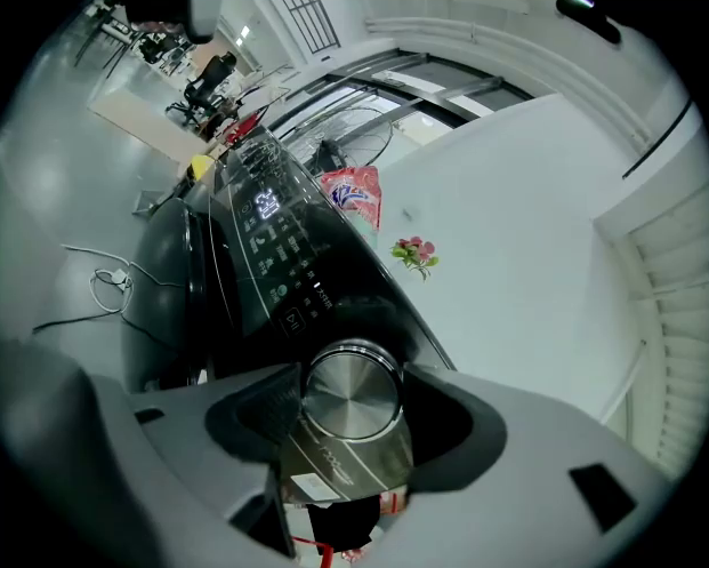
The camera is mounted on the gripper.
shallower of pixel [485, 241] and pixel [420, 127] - Pixel [485, 241]
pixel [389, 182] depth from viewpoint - 39.4 inches
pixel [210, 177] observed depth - 9.0 inches
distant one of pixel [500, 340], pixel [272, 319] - Pixel [500, 340]
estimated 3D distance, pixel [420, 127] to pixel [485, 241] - 63.5 inches
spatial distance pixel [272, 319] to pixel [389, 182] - 45.2 inches
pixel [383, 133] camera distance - 58.7 inches
